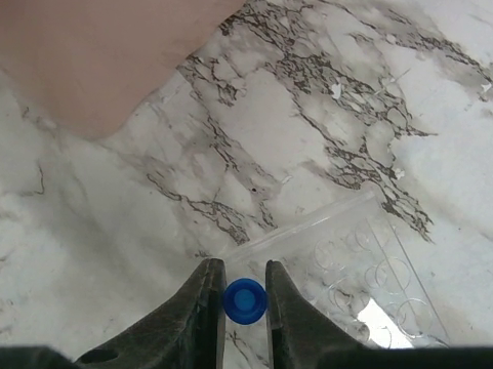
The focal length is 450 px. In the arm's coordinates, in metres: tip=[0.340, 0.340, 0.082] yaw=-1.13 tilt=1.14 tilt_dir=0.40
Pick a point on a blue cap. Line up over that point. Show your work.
Blue cap: pixel (244, 297)
Spot straight below the gripper: (237, 289)
Offset right in the picture ≈ -0.001 m
Offset up in the picture ≈ -0.011 m
Picture right, in the arm's axes = (cos(yaw), sin(yaw)) = (cos(-1.13), sin(-1.13)) = (0.427, -0.904)
Picture up, in the arm's axes = (-sin(yaw), cos(yaw)) = (0.904, 0.427)
Move = offset right · picture right + offset up · picture up = -0.001 · (0.427, -0.904) + (-0.011) · (0.904, 0.427) = (-0.010, -0.004) m
Target = tip + move = (0.340, 0.340) + (-0.010, -0.004) = (0.330, 0.336) m
Length of the move = √((-0.010)² + (-0.004)²) = 0.011 m
Lined up to begin with (within 0.02 m)? 0.011 < 0.02, so yes
